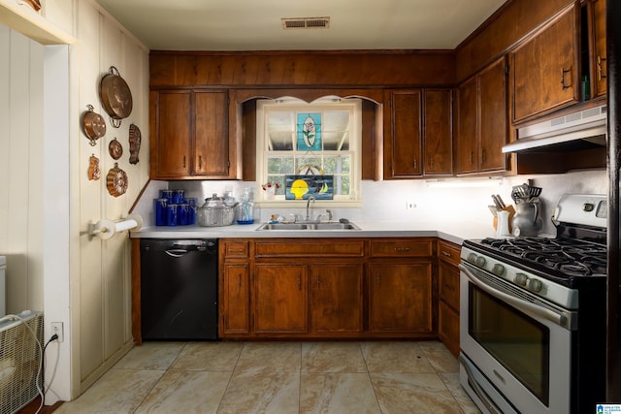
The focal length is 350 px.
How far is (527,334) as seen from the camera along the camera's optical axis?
1.54 meters

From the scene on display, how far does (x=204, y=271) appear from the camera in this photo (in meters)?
2.77

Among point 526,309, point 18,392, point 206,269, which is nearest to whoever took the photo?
point 526,309

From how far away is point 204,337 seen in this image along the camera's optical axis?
9.21ft

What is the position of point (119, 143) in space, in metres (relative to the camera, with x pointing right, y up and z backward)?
(-1.43, 0.47, -2.60)

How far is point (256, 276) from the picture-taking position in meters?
2.79

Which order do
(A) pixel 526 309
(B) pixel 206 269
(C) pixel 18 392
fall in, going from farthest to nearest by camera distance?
(B) pixel 206 269 > (C) pixel 18 392 > (A) pixel 526 309

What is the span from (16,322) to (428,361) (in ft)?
8.61

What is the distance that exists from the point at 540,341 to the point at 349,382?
1.23m

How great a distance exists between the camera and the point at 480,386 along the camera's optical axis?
1.91m

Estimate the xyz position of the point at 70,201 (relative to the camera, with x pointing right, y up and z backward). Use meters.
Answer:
(-1.43, 0.03, -2.07)

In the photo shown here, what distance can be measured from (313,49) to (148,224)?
213 cm

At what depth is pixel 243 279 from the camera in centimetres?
279

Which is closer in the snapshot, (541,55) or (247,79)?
(541,55)

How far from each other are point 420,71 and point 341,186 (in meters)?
1.29

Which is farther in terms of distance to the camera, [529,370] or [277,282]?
[277,282]

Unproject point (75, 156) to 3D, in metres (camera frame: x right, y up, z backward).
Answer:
(-1.42, 0.31, -2.10)

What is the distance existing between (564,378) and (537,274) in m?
0.39

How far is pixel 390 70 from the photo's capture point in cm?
309

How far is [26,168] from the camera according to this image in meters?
2.23

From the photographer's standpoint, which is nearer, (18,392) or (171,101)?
(18,392)

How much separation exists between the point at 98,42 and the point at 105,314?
188 cm

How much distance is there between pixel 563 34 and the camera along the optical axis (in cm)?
182
